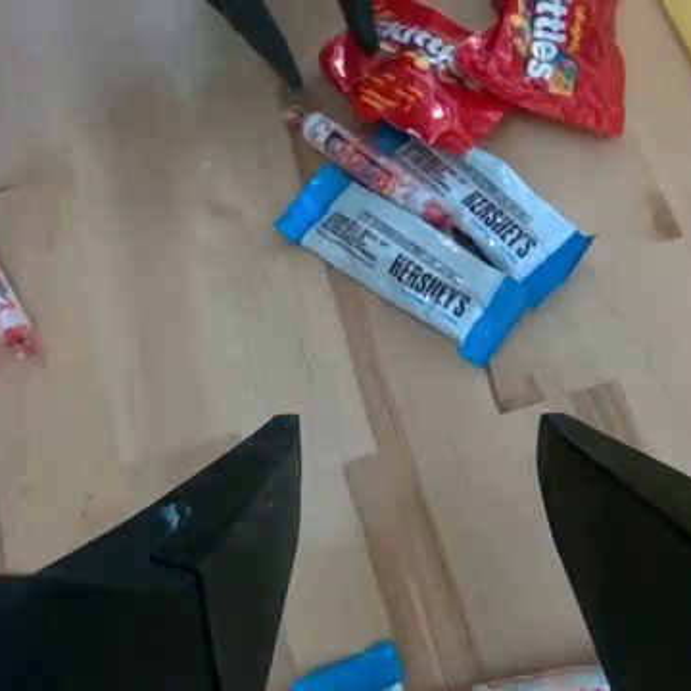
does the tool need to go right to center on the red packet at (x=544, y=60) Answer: yes
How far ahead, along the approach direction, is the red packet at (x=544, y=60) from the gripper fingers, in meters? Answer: 0.165
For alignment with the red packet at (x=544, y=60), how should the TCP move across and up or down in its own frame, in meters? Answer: 0.053 right, then 0.073 up
